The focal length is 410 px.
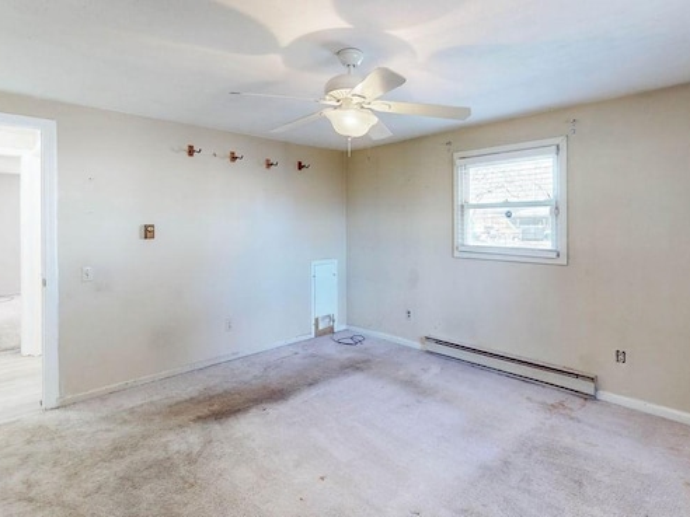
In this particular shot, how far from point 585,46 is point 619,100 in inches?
44.6

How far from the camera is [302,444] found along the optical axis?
2.60 m

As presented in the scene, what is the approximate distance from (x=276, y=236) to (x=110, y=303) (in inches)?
71.0

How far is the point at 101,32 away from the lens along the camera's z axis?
6.84 feet

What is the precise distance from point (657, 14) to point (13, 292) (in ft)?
33.4

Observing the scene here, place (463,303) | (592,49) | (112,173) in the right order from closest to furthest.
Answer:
1. (592,49)
2. (112,173)
3. (463,303)

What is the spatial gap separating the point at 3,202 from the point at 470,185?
8667 mm

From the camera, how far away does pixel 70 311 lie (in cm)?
331

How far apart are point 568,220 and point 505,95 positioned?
3.84 feet

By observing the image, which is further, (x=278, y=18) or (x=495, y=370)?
(x=495, y=370)

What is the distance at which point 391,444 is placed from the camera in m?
2.59

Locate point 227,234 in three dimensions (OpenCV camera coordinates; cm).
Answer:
(-121, -25, 425)

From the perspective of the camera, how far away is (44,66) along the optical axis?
2523 millimetres

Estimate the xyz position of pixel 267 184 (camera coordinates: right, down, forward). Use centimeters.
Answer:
(-86, -82, 455)

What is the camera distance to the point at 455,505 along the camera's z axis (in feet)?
6.65

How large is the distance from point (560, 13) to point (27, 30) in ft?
8.49

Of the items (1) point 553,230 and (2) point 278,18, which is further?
(1) point 553,230

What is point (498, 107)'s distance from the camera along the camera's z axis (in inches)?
131

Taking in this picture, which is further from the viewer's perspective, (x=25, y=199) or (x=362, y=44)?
(x=25, y=199)

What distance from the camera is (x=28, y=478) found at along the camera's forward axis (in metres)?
2.27

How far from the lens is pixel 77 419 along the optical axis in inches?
118

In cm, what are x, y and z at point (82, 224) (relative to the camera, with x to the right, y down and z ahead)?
(-212, -27, 335)

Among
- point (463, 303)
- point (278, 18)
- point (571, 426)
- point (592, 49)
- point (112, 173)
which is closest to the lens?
point (278, 18)
